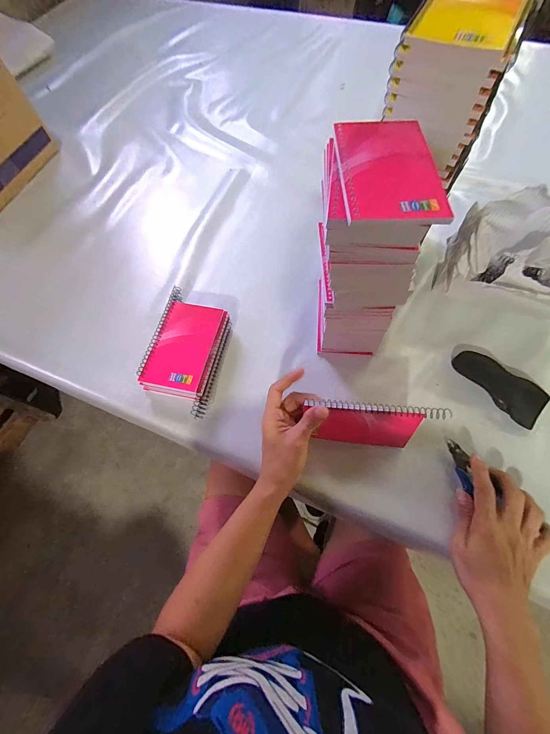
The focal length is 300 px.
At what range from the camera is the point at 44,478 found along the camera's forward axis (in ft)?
3.54

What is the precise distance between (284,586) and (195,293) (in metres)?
0.47

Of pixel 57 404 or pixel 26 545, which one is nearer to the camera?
pixel 26 545

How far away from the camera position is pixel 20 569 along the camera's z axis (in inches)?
38.59

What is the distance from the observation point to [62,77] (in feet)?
2.58

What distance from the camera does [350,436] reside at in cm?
36.8

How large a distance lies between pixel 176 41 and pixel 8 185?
67.6 cm

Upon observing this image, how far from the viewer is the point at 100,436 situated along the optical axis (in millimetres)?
1157

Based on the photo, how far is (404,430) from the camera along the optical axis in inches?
13.63

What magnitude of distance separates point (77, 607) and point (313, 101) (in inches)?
64.34

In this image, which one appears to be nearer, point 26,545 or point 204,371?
point 204,371

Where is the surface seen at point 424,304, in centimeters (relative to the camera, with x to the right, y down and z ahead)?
(23.6, -10.0, 47.9)

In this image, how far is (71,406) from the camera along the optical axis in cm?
118.6

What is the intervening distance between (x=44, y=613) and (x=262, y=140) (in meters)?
1.49

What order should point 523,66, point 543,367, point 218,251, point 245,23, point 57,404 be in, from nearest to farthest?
1. point 543,367
2. point 218,251
3. point 523,66
4. point 245,23
5. point 57,404

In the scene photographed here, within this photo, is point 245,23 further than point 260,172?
Yes

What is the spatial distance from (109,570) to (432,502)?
3.806 feet

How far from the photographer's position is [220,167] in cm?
62.7

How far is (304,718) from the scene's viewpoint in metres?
0.23

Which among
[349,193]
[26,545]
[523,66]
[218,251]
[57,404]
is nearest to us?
[349,193]

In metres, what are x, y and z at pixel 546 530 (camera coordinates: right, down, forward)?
(0.290, 0.174, 0.323)

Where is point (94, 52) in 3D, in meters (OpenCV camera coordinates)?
(-0.497, -0.862, 0.830)

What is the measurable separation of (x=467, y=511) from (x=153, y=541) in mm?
1116
